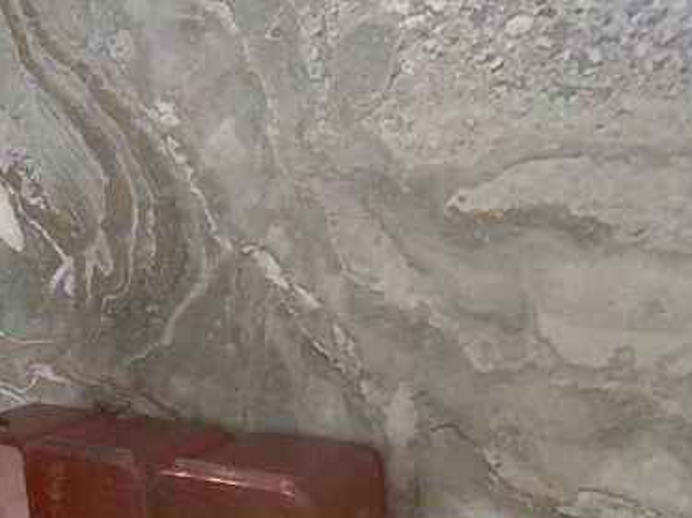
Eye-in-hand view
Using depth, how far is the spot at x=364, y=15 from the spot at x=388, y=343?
approx. 1.9 in
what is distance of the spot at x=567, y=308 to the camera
approx. 3.6 in
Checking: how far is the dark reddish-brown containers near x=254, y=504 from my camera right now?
approx. 3.9 in
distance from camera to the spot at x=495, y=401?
approx. 3.9 in
